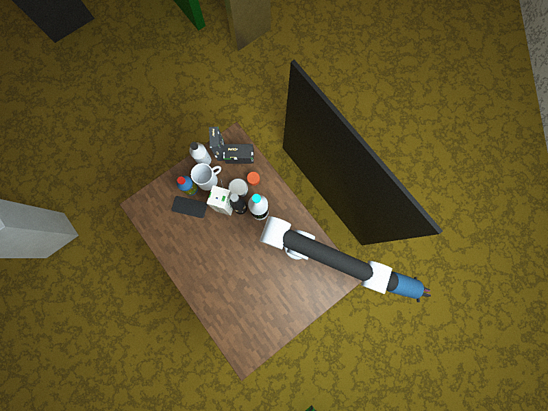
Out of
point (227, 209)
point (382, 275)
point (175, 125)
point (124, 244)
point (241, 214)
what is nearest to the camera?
point (382, 275)

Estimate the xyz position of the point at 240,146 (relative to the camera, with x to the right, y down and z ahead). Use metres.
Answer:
(-0.148, -0.256, 1.298)

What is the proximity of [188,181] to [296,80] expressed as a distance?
0.665 metres

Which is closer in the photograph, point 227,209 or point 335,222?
point 227,209

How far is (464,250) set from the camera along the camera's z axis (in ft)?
7.096

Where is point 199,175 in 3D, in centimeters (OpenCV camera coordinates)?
(-33.7, -13.5, 134.9)

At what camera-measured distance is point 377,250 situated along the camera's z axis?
2159 mm

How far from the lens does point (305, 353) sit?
203.3cm

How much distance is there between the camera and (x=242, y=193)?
4.279 feet

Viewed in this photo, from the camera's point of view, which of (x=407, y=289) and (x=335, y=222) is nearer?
(x=407, y=289)

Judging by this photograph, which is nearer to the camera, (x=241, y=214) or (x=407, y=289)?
(x=407, y=289)

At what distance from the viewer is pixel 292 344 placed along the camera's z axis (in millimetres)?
2042

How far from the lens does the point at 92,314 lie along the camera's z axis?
2069 mm

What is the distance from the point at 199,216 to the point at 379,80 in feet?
6.308

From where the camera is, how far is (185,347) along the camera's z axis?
203.4 centimetres

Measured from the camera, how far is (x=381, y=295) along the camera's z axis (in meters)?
2.103

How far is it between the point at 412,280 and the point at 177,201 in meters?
1.002

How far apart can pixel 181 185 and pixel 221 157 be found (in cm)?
22.3

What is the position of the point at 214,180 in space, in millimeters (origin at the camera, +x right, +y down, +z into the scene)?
(-259, -108, 1283)

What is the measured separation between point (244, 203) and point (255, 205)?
0.112 meters

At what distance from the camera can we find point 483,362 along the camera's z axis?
6.658 feet

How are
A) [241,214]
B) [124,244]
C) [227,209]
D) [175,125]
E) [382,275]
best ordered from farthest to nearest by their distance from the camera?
[175,125] → [124,244] → [241,214] → [227,209] → [382,275]

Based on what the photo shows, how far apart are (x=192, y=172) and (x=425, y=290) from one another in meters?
1.025
